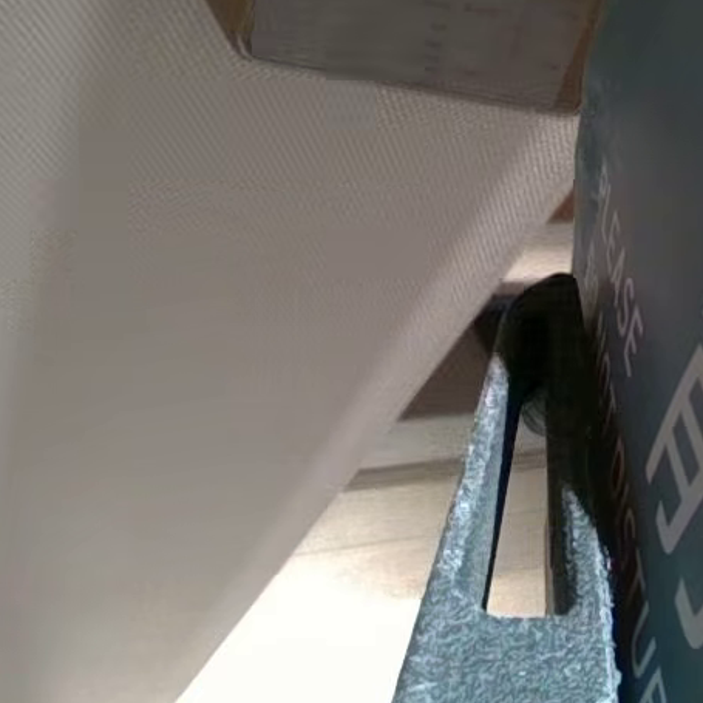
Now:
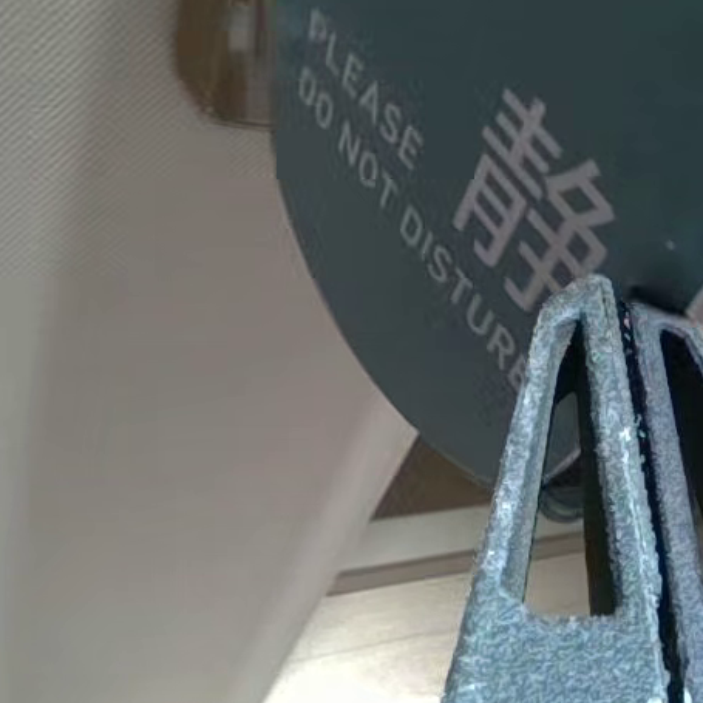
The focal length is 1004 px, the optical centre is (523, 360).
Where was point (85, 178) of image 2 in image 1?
[97, 94]
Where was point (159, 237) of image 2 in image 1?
[175, 161]
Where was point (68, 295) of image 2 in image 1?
[71, 218]
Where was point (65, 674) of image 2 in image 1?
[49, 586]
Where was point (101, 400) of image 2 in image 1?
[100, 327]
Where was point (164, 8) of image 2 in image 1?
out of view
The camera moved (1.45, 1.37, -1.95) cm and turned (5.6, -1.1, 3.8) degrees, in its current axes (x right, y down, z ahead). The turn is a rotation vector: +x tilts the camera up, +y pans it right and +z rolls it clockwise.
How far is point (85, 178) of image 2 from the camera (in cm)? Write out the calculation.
Match in image 1: (97, 94)
Lens distortion: small
Corrected for the turn = (97, 94) rotated by (-5.6, 1.1, -3.8) degrees = (114, 225)
Parallax in y = 225 - 178 = 47 px
Pixels from centre = 225 - 360 = -135 px
Depth = (focal length * move down - pixels from centre * move ahead) / parallax = (1004 * 1.37 - (-135) * (-1.95)) / 47 = (1375.48 - 263.25) / 47 = 1112.23 / 47 = 23.7 cm
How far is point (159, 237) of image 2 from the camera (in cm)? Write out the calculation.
Match in image 1: (175, 161)
Lens distortion: small
Corrected for the turn = (175, 161) rotated by (-5.6, 1.1, -3.8) degrees = (192, 285)
Parallax in y = 285 - 237 = 48 px
Pixels from centre = 285 - 360 = -75 px
Depth = (focal length * move down - pixels from centre * move ahead) / parallax = (1004 * 1.37 - (-75) * (-1.95)) / 48 = (1375.48 - 146.25) / 48 = 1229.23 / 48 = 25.6 cm
